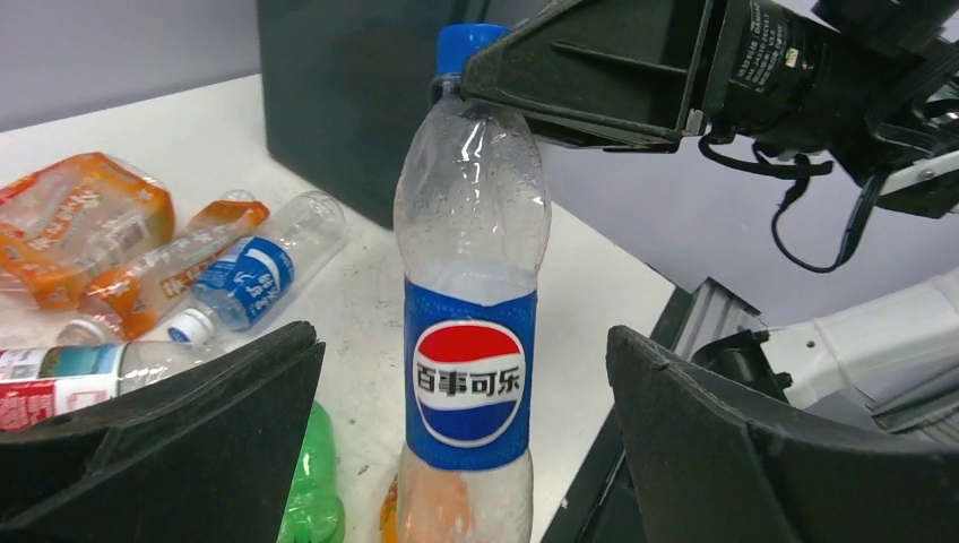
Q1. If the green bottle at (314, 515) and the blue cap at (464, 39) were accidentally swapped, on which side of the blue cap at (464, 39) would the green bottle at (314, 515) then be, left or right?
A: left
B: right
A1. B

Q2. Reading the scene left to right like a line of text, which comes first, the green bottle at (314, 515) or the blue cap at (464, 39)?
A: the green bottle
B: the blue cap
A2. A

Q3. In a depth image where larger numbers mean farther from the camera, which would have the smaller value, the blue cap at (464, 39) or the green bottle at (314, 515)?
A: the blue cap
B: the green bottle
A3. A

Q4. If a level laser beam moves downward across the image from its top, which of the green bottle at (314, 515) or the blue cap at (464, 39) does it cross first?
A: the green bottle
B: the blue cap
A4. B

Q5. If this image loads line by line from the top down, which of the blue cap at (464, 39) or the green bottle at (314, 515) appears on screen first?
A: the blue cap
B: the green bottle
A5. A

